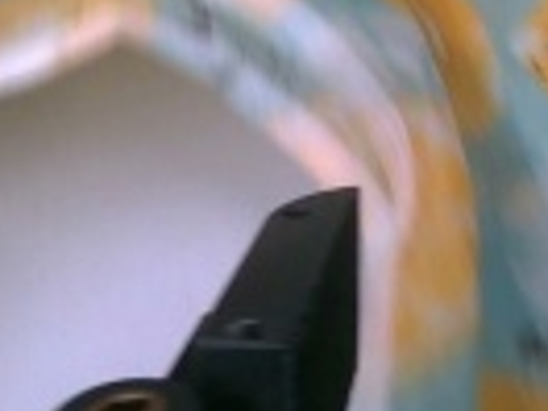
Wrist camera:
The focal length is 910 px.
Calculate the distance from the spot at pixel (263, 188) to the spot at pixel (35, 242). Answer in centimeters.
4.5
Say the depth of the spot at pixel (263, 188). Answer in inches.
7.0
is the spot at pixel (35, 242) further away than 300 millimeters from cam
No
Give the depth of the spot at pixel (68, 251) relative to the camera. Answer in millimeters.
181
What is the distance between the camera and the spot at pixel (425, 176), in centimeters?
14.1
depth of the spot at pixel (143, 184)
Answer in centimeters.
18.5
